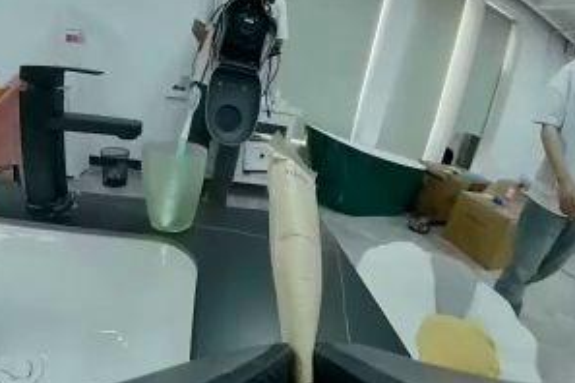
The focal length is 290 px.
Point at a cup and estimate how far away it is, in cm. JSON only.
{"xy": [171, 186], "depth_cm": 31.1}
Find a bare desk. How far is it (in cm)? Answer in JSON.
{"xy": [246, 289], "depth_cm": 28.5}
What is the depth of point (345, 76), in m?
2.849
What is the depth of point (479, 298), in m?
1.163
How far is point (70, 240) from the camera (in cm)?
28.2
